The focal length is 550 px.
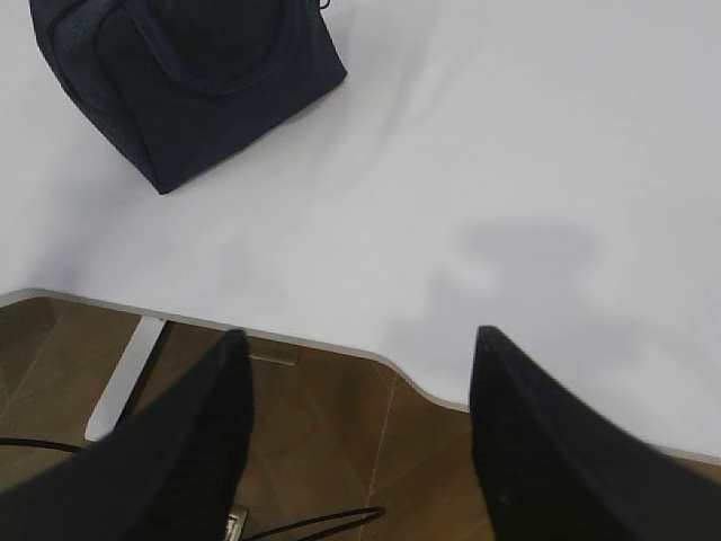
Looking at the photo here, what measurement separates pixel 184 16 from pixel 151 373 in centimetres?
104.3

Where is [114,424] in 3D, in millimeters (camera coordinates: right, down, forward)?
(-527, 370, 1181)

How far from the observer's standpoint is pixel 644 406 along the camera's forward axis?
0.38 m

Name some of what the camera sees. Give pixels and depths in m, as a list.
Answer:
- lunch bag [186,80]: 0.442 m

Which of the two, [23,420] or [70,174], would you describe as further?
[23,420]

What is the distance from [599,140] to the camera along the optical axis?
1.673 feet

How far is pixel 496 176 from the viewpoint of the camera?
19.79 inches

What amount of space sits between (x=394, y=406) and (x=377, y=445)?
8.7 cm

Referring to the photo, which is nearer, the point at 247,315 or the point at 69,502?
the point at 69,502

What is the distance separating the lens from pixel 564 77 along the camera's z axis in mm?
561

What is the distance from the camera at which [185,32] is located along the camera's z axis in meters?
0.42

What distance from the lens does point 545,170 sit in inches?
19.64

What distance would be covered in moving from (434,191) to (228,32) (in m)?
0.22

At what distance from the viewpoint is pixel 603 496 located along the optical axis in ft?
0.21

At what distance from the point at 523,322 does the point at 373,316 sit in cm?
11.5

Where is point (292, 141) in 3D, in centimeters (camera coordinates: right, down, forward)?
(-7.2, -11.0, 56.0)

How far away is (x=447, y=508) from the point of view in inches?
41.38

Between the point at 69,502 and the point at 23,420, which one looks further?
the point at 23,420
